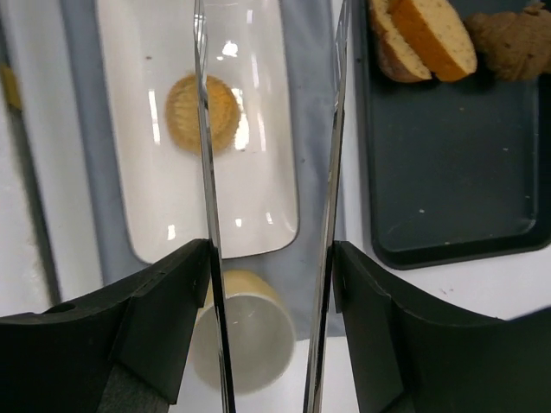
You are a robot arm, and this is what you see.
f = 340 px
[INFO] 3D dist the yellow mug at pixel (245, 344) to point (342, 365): 0.145 metres
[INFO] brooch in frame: NO
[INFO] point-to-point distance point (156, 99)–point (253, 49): 0.099 metres
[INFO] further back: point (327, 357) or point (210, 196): Point (327, 357)
